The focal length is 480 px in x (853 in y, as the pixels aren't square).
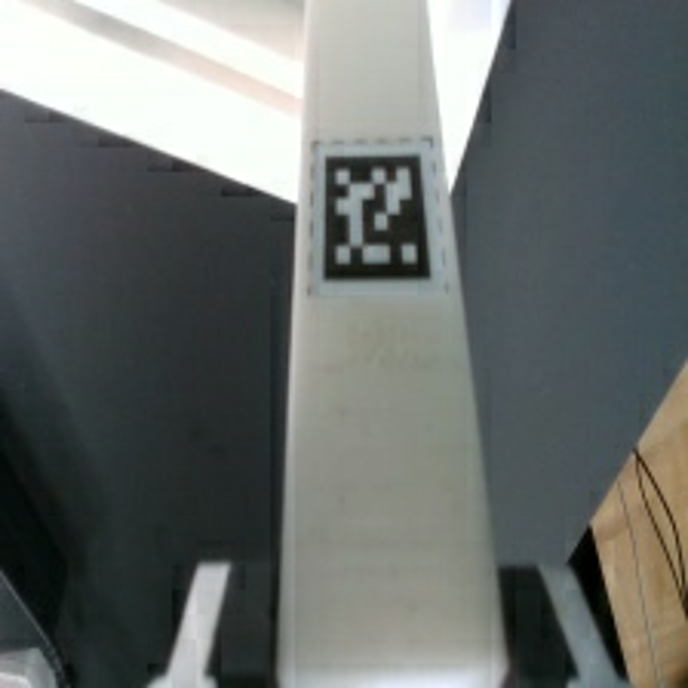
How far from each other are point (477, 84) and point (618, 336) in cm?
15.1

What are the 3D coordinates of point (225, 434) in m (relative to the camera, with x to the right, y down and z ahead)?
(-0.073, 0.032, 0.289)

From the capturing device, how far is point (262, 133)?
0.18 metres

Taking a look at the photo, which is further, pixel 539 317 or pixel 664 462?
pixel 664 462

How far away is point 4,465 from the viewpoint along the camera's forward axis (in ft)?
0.94

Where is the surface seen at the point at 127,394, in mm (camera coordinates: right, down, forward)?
(-124, 18, 272)

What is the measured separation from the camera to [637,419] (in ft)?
0.98

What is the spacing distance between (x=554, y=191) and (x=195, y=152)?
0.16 metres

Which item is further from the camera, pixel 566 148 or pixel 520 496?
pixel 520 496

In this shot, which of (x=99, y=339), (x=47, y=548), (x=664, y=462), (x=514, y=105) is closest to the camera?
(x=514, y=105)

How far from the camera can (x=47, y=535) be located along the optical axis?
0.32 metres

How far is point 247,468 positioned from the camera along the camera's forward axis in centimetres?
30.2

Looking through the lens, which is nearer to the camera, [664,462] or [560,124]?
[560,124]

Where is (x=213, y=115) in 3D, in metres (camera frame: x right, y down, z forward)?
(-0.049, -0.045, 0.175)

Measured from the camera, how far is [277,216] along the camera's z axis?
0.23 m

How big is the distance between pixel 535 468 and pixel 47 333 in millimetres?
287

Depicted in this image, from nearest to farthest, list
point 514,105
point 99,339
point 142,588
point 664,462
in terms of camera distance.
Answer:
point 514,105 < point 99,339 < point 142,588 < point 664,462

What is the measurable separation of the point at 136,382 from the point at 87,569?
126 millimetres

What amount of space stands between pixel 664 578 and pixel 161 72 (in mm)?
1974

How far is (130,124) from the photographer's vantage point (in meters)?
0.17

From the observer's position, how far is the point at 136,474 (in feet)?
0.99

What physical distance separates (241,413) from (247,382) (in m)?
0.02

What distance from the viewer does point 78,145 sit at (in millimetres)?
208
